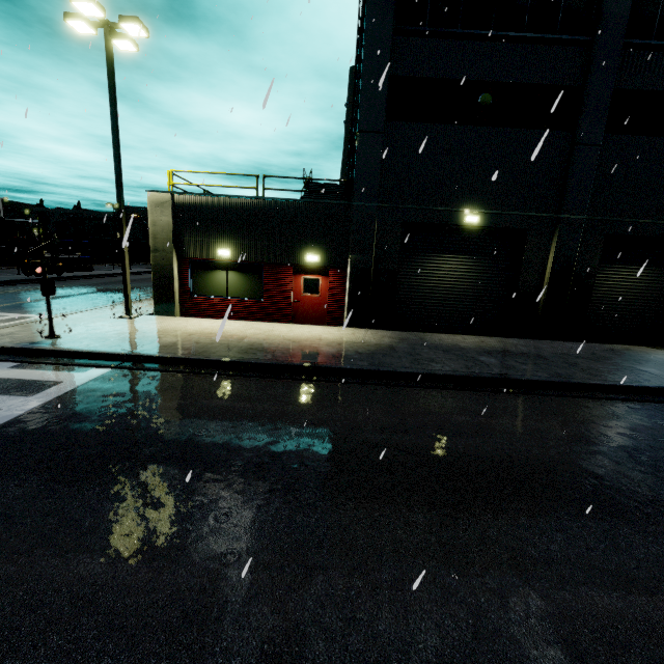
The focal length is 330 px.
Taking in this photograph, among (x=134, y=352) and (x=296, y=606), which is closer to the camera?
(x=296, y=606)

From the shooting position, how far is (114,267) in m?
46.3

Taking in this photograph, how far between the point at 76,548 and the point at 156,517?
742 millimetres

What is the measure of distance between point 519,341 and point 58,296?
23.9 m

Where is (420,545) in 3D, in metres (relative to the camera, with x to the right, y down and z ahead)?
(0.99, 2.39, 3.71)

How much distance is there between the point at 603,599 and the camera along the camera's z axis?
3.23m

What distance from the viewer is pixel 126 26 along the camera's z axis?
10.9 meters

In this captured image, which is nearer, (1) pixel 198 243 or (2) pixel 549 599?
(2) pixel 549 599

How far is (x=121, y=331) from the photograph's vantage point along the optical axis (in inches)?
435

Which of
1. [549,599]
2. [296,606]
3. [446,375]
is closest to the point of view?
[296,606]

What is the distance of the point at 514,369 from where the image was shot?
9484 millimetres

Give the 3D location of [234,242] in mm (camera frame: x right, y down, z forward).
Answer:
(-3922, -3628, 13422)

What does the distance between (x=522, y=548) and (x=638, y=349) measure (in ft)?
45.6

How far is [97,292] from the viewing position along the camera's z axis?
70.6ft

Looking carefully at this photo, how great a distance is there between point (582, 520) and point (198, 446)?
215 inches

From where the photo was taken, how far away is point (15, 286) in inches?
850

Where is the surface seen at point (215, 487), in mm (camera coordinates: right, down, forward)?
(-1557, 2069, 4430)

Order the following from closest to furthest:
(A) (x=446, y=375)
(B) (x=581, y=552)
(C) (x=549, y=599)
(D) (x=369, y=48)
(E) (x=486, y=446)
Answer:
(C) (x=549, y=599) < (B) (x=581, y=552) < (E) (x=486, y=446) < (A) (x=446, y=375) < (D) (x=369, y=48)

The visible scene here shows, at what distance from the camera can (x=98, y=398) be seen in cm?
674

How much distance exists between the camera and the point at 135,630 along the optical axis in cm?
272

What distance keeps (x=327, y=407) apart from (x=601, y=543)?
15.0 feet

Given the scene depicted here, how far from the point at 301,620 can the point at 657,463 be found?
21.1ft

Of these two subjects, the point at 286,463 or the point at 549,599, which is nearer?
the point at 549,599
